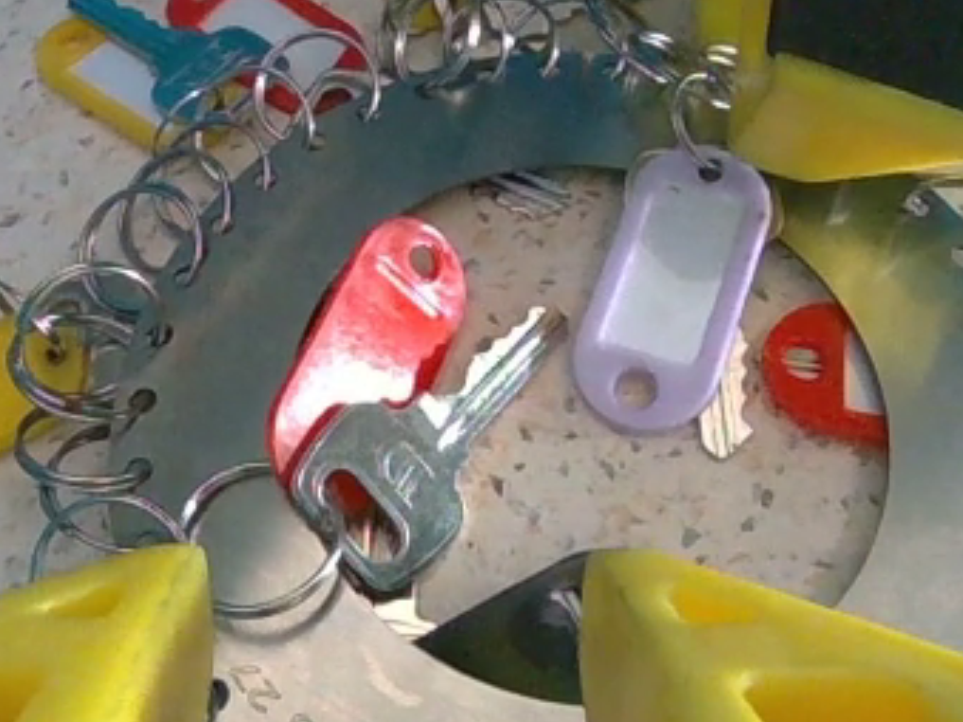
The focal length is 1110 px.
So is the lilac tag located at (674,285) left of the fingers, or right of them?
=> Right.
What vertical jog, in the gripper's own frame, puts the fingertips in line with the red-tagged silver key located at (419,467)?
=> Down: 0.033 m.
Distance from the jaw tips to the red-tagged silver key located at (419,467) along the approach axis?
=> 0.056 m.
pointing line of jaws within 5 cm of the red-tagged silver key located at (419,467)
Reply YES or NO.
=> YES.
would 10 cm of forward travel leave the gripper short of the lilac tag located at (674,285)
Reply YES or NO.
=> NO.
